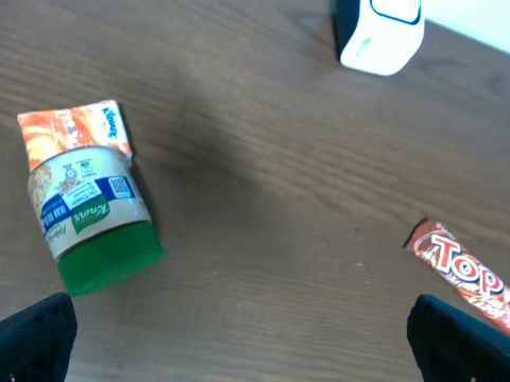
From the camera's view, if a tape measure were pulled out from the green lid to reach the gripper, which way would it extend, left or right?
right
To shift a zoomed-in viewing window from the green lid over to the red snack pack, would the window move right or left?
right
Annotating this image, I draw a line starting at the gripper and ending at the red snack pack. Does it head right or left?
right
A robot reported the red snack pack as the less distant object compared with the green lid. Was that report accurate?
no
